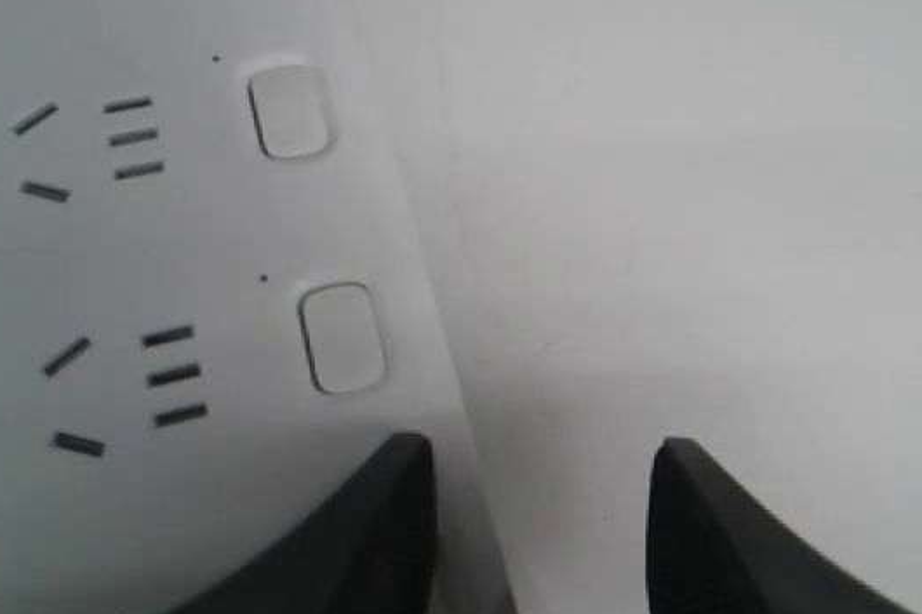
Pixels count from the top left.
Query: In end-effector terms, how much left/right and up/down until the tool tip points at the strip at 73,352 (millimeters)?
Result: That's 65 millimetres to the left and 25 millimetres up.
Query: tcp to the strip at 73,352 along the approach axis, how far
Use millimeters.
Result: I'd say 10 millimetres.
